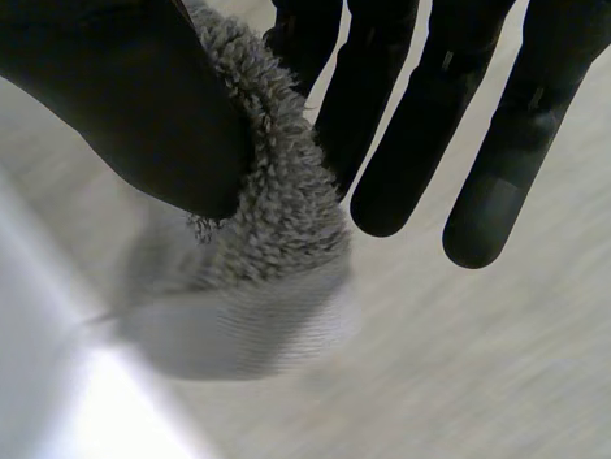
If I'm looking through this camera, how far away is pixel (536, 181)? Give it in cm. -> approx. 55.1cm
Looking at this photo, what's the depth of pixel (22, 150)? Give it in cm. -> approx. 61.0cm
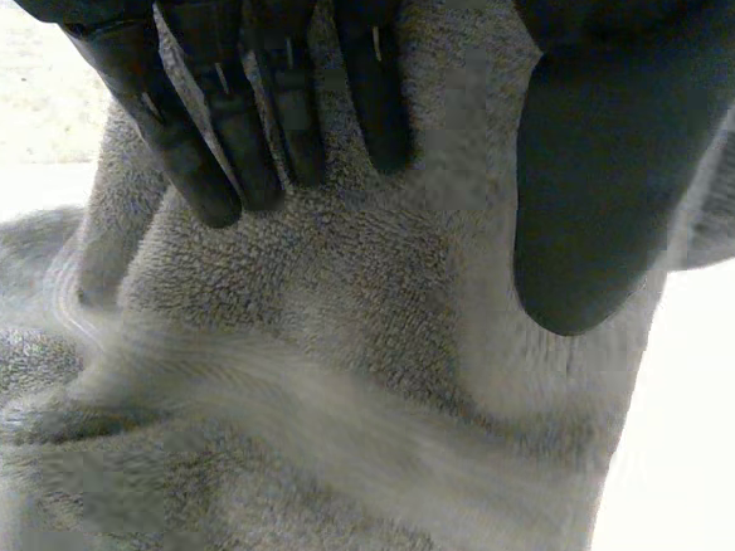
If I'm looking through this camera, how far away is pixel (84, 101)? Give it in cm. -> approx. 53.7cm
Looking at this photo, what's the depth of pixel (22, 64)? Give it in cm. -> approx. 49.9cm
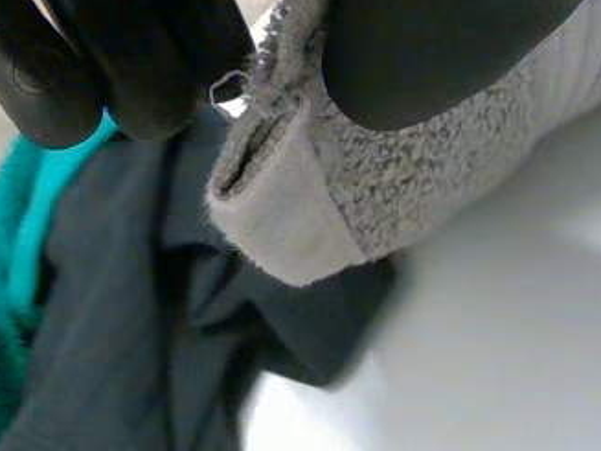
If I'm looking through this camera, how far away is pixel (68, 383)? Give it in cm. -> approx. 23.0cm
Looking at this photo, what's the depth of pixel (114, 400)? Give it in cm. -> approx. 22.9cm
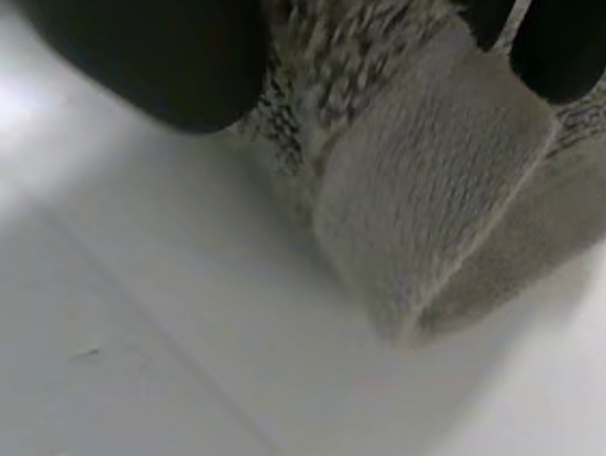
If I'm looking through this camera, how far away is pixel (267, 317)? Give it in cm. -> approx. 14.4cm
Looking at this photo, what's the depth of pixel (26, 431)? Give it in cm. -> approx. 12.2cm
